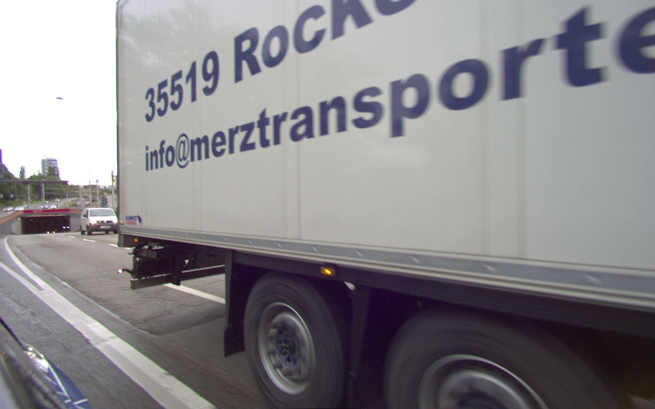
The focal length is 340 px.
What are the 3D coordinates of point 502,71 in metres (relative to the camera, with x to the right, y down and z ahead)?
(0.68, -0.49, 1.28)

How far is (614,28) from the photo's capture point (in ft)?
3.57

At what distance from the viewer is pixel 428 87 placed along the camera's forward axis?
1.35m

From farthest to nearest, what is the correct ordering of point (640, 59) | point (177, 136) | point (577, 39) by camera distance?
point (177, 136)
point (577, 39)
point (640, 59)

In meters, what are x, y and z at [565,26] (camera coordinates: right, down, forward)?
(0.84, -0.60, 1.18)

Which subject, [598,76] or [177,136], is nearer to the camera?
[598,76]

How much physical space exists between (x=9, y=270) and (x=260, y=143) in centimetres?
992

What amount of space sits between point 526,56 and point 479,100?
9.1 inches

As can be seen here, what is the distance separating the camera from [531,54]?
1261mm

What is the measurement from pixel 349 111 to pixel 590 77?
1019 millimetres

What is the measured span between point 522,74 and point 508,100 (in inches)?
4.1

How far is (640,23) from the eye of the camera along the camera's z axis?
3.45ft

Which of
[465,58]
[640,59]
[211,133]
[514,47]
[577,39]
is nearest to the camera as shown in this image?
[640,59]

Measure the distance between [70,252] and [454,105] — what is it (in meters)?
14.1

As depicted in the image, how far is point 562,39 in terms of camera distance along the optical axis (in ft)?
3.86

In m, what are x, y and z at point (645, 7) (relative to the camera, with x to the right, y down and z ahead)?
(1.00, -0.59, 1.05)

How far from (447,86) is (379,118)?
399 mm

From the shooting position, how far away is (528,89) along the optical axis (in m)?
1.28

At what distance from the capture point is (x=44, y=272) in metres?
7.85

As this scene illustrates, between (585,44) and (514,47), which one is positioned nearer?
(585,44)

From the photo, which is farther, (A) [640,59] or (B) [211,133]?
(B) [211,133]

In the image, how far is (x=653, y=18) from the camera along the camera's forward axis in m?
1.04

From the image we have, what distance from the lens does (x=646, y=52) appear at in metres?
1.07
